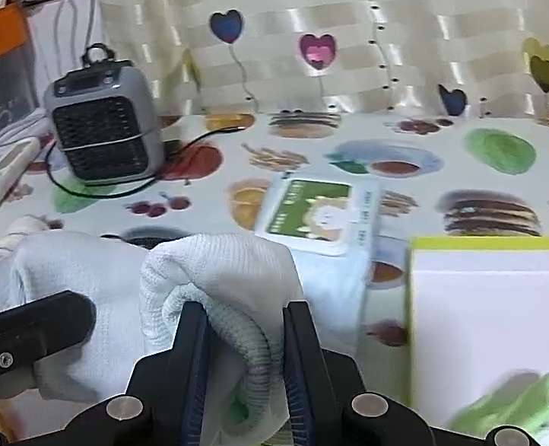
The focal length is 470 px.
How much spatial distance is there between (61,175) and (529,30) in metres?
0.636

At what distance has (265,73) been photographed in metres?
0.607

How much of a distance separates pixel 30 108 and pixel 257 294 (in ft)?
2.740

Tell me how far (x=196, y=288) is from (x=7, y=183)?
0.514 m

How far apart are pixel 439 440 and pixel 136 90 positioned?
17.36 inches

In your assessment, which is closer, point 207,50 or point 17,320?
point 17,320

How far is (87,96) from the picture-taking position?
17.00 inches

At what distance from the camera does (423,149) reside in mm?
508

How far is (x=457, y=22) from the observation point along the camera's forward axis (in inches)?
20.42

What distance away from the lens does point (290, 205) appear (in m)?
0.330

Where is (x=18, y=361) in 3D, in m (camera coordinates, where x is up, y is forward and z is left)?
(-0.042, 0.120, 0.075)

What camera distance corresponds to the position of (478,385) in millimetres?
264

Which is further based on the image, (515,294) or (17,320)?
(515,294)

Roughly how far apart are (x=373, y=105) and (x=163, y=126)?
292mm

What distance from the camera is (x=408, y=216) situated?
1.358ft

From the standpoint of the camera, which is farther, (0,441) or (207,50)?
(207,50)

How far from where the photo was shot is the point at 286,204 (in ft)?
1.084

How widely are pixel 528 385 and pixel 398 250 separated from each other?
160 millimetres

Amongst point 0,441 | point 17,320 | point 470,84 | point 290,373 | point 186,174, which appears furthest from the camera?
point 470,84

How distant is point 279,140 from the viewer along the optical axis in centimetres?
55.7

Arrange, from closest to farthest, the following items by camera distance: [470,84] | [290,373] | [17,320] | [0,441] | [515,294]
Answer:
[0,441] → [290,373] → [17,320] → [515,294] → [470,84]

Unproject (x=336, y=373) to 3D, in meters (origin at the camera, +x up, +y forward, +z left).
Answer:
(-0.030, 0.091, -0.013)

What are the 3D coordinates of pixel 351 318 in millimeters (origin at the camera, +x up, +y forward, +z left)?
(-57, 272, -46)
